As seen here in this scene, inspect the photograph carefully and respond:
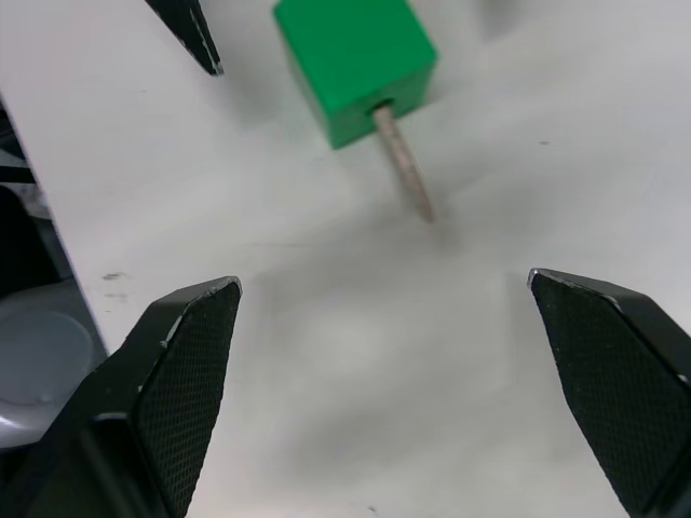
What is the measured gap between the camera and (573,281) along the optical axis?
0.283 feet

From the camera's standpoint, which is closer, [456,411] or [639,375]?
[639,375]

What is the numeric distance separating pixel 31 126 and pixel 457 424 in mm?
152

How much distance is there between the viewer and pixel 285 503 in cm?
11.1

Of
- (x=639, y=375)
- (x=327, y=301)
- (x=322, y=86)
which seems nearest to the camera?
(x=639, y=375)

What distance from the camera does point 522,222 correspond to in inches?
4.72

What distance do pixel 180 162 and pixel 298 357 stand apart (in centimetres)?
6.6

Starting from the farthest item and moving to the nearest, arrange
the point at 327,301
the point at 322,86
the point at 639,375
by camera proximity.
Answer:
1. the point at 327,301
2. the point at 322,86
3. the point at 639,375

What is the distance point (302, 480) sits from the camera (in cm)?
11.3

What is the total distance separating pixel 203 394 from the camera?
7.7 centimetres

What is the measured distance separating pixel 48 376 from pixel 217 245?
0.636ft

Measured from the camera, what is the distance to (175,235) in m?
0.12

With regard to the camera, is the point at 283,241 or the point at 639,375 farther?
the point at 283,241

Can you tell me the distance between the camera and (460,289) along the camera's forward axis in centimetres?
11.9

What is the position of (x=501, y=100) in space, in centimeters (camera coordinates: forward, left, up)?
(12.3, -4.6, 4.6)

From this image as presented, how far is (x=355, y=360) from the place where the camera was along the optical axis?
0.12 metres

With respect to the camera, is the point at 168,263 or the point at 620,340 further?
the point at 168,263

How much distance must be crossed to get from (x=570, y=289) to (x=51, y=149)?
146 mm

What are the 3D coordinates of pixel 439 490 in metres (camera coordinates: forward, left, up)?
(0.114, -0.026, -0.064)

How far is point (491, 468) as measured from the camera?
111mm

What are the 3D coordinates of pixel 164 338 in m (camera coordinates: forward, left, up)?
(0.065, 0.028, -0.013)

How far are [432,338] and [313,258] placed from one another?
1.59 inches

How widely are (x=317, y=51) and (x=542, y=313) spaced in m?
0.08
